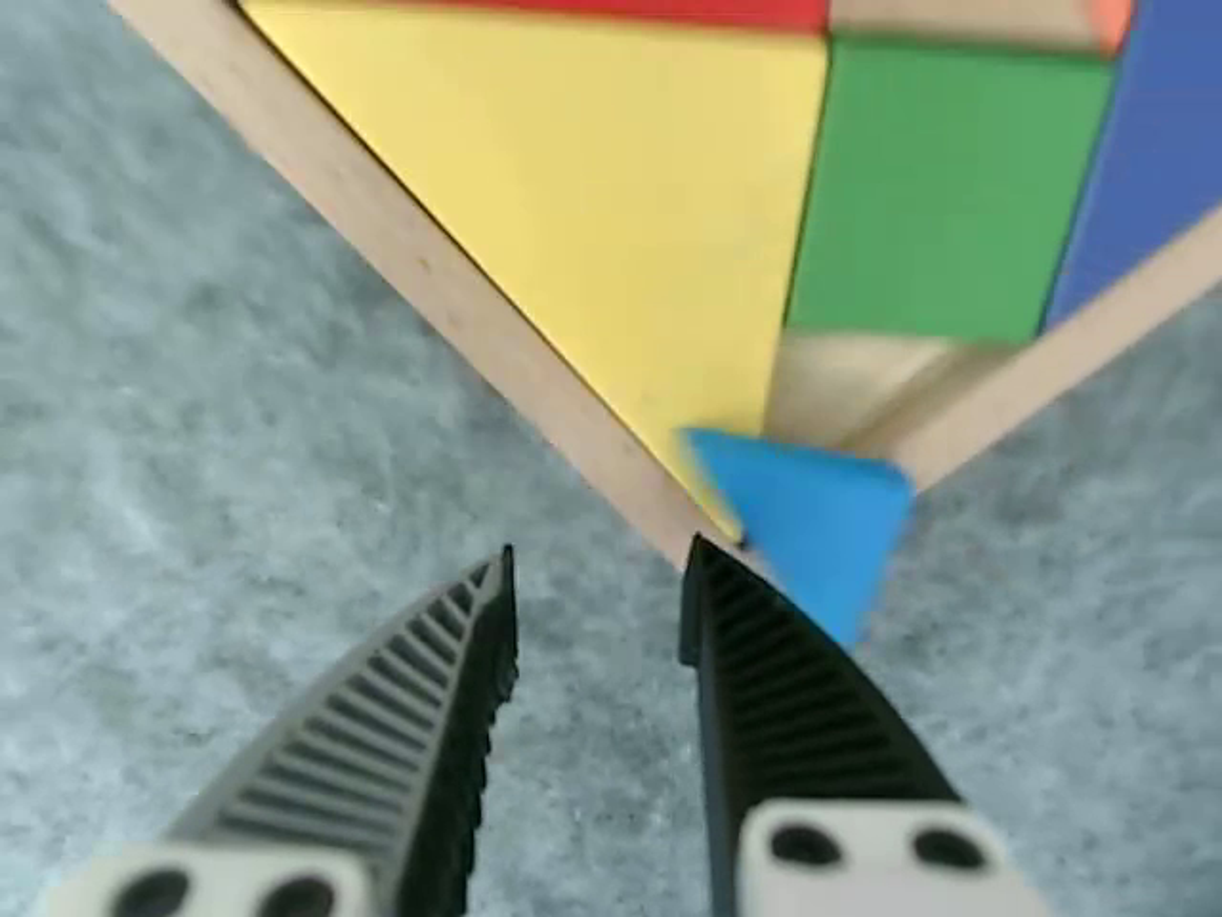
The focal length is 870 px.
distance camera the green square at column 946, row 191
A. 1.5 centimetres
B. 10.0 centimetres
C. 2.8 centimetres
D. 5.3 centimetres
B
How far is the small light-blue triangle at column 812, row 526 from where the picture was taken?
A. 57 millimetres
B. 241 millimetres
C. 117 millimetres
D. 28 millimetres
C
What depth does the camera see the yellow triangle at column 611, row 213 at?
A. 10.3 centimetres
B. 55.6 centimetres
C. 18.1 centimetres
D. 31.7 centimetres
A
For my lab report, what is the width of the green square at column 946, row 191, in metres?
0.031 metres.
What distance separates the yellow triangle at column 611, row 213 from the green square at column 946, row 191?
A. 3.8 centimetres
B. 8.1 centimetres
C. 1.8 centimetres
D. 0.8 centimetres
A
